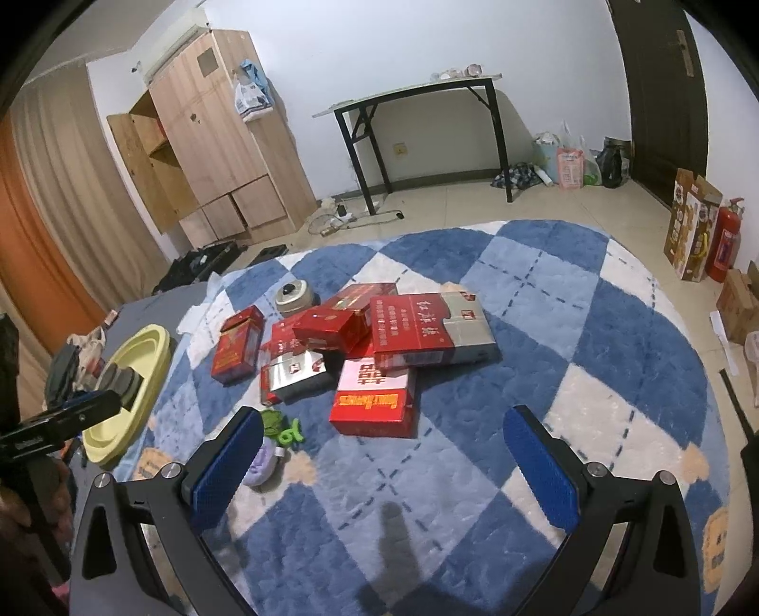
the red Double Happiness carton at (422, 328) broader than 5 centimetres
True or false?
true

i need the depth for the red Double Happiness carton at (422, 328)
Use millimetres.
about 255 millimetres

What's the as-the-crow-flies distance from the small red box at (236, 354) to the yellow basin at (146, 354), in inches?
about 14.2 inches

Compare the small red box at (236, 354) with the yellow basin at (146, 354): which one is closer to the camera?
the small red box

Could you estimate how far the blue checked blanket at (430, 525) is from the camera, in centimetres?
about 17.3 centimetres

